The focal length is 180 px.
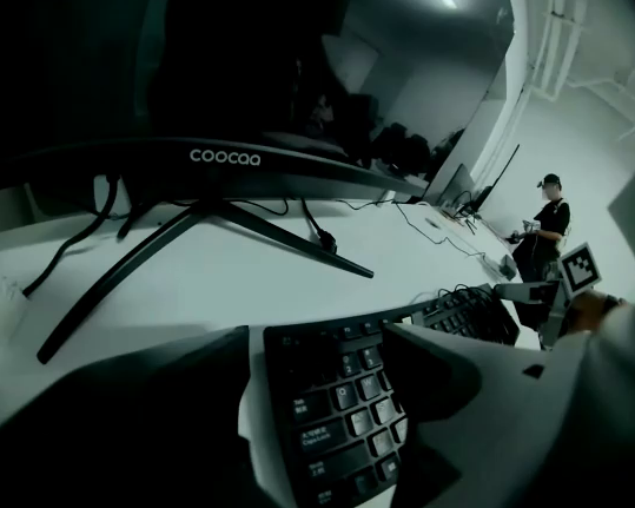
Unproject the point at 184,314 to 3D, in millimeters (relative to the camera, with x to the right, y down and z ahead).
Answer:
(-102, 48, 116)

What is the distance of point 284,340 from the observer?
4.50 inches

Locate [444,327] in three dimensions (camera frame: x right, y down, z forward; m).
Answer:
(0.141, 0.084, 0.169)

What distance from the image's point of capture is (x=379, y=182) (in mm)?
187

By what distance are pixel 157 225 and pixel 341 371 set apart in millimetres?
231

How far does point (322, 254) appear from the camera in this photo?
0.208 metres

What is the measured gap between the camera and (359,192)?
38.1cm

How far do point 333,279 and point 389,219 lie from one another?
28.3cm

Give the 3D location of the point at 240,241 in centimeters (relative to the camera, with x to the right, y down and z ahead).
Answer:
(-8.7, -1.4, 19.3)

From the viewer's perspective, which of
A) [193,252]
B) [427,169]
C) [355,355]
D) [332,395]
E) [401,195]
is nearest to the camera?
[332,395]

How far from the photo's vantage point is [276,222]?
246 millimetres

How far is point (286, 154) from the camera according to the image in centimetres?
11.1

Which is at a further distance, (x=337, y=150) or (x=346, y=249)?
(x=346, y=249)

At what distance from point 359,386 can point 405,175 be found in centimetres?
23.1

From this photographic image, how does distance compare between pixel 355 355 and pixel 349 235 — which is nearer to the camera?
pixel 355 355

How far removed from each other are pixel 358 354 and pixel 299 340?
46mm

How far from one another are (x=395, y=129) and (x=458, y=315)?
0.231 meters

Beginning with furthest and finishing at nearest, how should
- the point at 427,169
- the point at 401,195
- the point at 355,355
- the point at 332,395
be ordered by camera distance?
the point at 401,195, the point at 427,169, the point at 355,355, the point at 332,395

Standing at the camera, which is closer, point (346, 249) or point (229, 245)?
point (229, 245)

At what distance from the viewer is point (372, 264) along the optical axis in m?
0.251

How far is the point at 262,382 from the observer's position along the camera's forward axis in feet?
0.352

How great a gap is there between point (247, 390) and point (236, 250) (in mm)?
131

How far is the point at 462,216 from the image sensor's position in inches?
34.25
